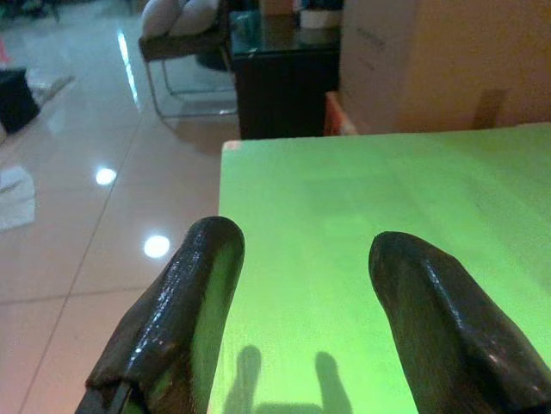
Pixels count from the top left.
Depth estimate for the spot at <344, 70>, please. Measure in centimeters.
81.9 centimeters
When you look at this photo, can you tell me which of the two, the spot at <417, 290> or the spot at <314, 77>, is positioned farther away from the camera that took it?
The spot at <314, 77>
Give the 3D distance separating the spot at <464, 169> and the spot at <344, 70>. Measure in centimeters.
45.8 centimeters
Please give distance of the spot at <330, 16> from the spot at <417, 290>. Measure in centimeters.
111.0 centimeters
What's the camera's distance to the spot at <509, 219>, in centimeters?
38.2 centimeters
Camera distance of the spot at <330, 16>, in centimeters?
101.2 centimeters
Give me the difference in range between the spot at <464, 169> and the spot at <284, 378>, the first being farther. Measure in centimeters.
22.7 centimeters
